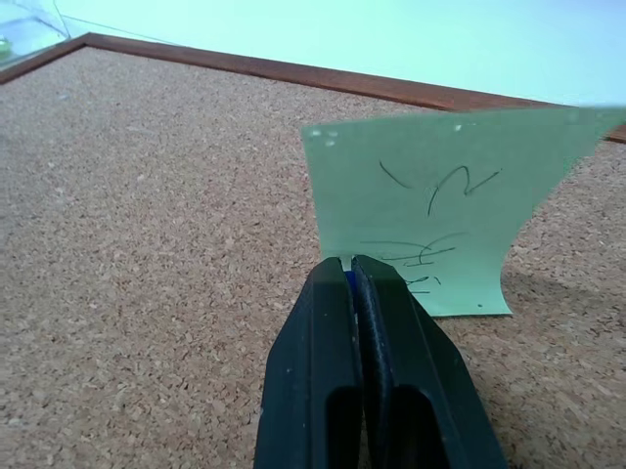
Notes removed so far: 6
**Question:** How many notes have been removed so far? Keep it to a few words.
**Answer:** 6 notes

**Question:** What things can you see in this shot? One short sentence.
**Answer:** A green sticky note with dark pen marks, a cork board with a wooden frame, and dark gripper fingers.

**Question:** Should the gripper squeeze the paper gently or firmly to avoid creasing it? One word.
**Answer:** Gently

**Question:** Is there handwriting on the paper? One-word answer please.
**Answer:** Yes

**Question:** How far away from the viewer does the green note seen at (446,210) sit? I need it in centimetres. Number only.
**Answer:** 9

